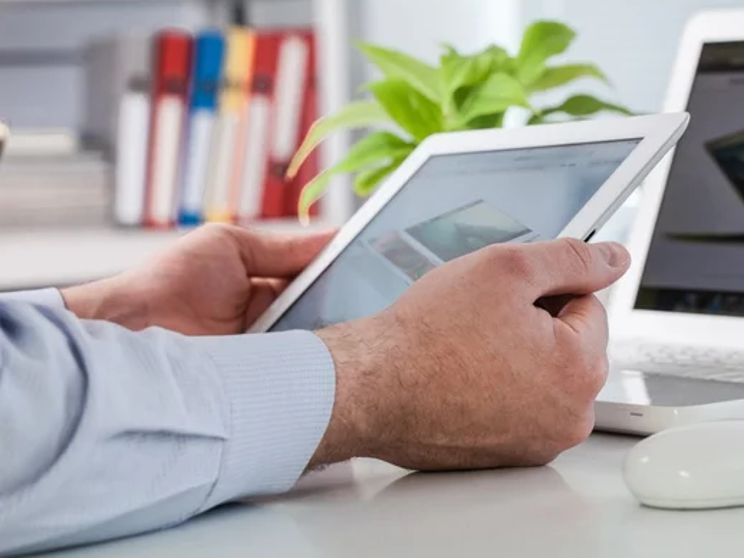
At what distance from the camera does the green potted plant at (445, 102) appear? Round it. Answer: 171 cm
